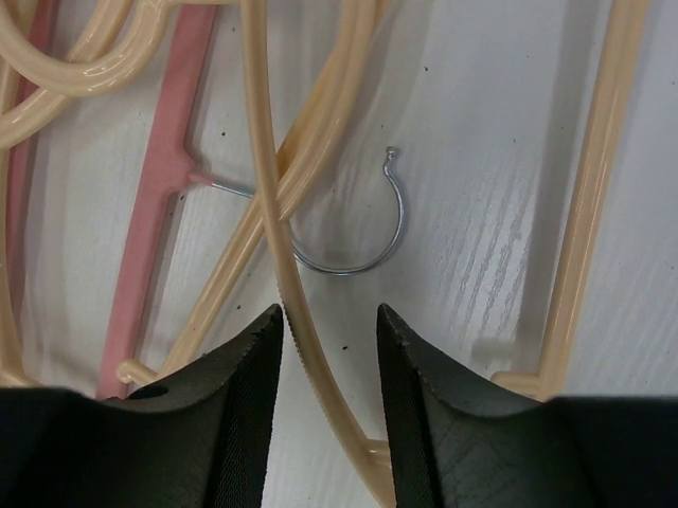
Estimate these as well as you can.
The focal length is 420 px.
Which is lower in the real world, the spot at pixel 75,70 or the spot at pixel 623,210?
The spot at pixel 623,210.

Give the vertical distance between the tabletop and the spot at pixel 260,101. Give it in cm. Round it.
2 cm.

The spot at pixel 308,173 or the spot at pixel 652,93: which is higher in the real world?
The spot at pixel 308,173.

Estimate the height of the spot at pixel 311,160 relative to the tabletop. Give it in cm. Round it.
2 cm.

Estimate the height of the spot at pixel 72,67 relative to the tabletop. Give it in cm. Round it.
2 cm.

